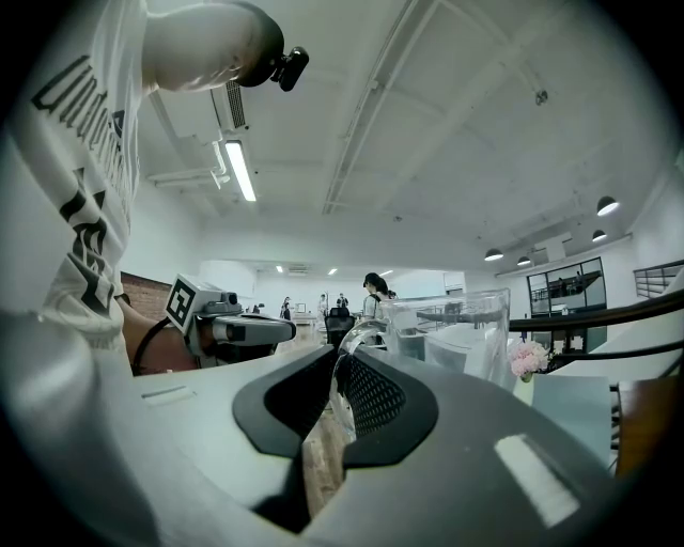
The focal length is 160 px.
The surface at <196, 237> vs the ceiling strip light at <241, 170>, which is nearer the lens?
Going with the ceiling strip light at <241, 170>.
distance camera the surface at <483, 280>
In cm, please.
It's about 527.0 cm away.
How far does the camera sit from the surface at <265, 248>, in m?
It's about 3.417 m away.
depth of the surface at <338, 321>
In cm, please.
Roughly 274.4 cm from the viewpoint.
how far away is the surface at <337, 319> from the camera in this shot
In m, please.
Around 2.740 m.
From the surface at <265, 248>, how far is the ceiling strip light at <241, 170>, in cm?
Somewhere around 195.4 cm.
